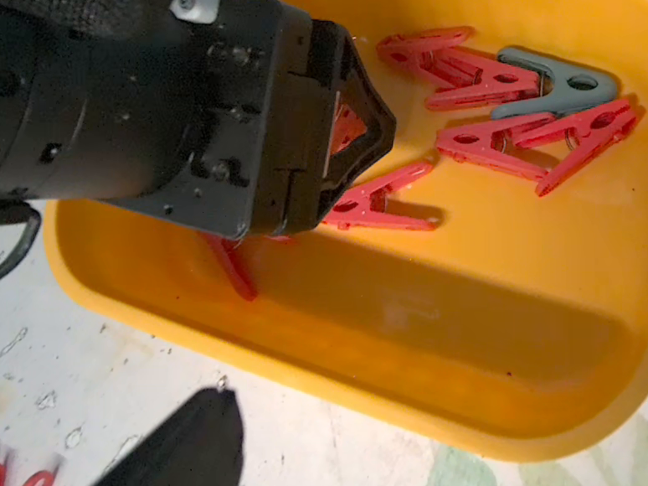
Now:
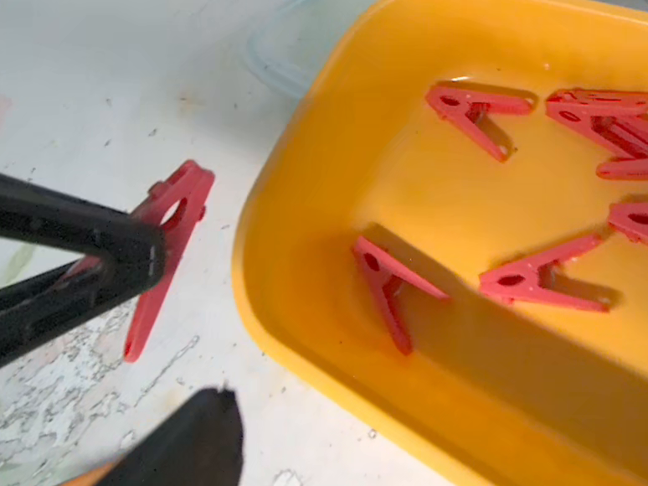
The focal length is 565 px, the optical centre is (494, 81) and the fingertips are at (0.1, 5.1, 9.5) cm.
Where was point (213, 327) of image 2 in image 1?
[43, 315]
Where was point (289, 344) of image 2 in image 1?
[140, 307]
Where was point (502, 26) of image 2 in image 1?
out of view
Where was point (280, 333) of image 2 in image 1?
[129, 300]
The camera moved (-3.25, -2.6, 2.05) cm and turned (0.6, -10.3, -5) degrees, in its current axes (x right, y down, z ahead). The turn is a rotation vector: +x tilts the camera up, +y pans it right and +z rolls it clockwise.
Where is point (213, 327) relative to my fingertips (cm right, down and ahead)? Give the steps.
Match in image 1: (43, 315)
Lens distortion: small
Without the rotation = (43, 315) rotated by (-0.6, 10.3, 5) degrees = (173, 263)
Parallax in y = 263 − 327 = -64 px
Pixels from centre = 263 − 81 = 182 px
Depth = (focal length × move down − pixels from centre × move ahead) / parallax = (565 × (-2.6) − 182 × 2.05) / (-64) = (-1469 − 373.1) / (-64) = -1842.1 / (-64) = 28.8 cm
Right of the camera ≈ -14.4 cm
Down from the camera ≈ 11.7 cm
Offset = (right, down, depth) − fingertips = (-14.4, 11.7, 28.8) − (0.1, 5.1, 9.5) = (-14.5, 6.6, 19.3) cm
Between the fingers? no
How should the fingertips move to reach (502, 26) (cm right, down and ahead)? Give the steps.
Match in image 1: out of view, so can't triangulate
Depth by eye ≈ 27.6 cm
Right of the camera ≈ 0.4 cm
Down from the camera ≈ -2.5 cm
Offset = (right, down, depth) − fingertips = (0.4, -2.5, 27.6) − (0.1, 5.1, 9.5) = (0.3, -7.6, 18.1) cm
Between the fingers? no
